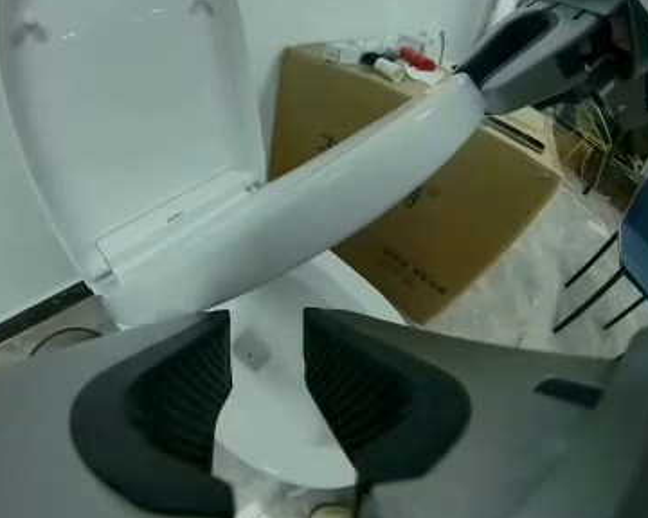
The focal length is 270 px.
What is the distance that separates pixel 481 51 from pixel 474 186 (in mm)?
497

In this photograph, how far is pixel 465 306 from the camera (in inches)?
43.70

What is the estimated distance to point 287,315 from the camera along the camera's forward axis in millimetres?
644

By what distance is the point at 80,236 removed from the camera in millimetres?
318

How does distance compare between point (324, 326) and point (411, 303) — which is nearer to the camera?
point (324, 326)

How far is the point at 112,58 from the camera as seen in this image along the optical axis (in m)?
0.222

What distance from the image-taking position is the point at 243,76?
15.33 inches

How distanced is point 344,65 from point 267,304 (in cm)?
67.3

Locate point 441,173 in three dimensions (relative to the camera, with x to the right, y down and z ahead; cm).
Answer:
(29.7, -19.6, 64.3)

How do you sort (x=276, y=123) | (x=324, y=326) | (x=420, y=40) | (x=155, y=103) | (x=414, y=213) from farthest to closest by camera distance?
(x=420, y=40) > (x=276, y=123) > (x=414, y=213) > (x=155, y=103) > (x=324, y=326)

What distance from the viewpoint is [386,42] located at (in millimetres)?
1081

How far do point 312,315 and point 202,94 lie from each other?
1.443ft

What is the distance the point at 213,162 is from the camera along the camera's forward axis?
1.546ft

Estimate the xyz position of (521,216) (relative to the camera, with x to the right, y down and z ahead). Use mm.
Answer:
(465, -74, 595)

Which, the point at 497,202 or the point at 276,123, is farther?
the point at 276,123

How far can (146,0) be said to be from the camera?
0.678 ft

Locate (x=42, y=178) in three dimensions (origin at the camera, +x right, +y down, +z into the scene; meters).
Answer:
(-0.345, -0.076, 0.218)

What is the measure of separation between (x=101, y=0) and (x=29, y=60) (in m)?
0.122

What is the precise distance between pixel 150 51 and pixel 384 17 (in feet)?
3.927

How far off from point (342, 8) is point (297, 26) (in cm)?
25.1

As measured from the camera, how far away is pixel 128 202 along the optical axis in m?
0.364

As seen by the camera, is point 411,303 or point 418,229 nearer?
point 418,229

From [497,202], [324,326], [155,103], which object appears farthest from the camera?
[497,202]
